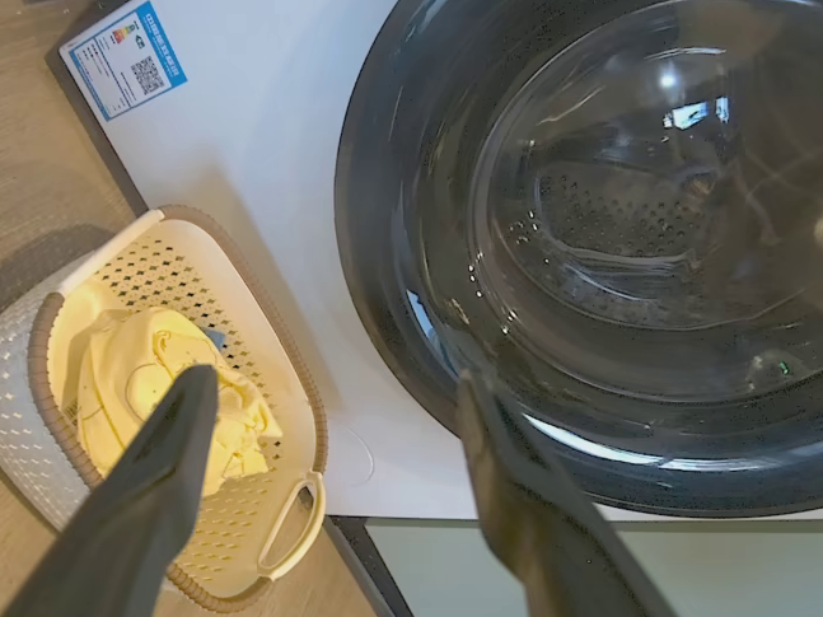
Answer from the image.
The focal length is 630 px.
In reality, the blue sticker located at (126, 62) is 7 centimeters wide.
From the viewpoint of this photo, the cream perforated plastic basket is 56 centimeters away.
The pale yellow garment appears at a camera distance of 52 centimeters.
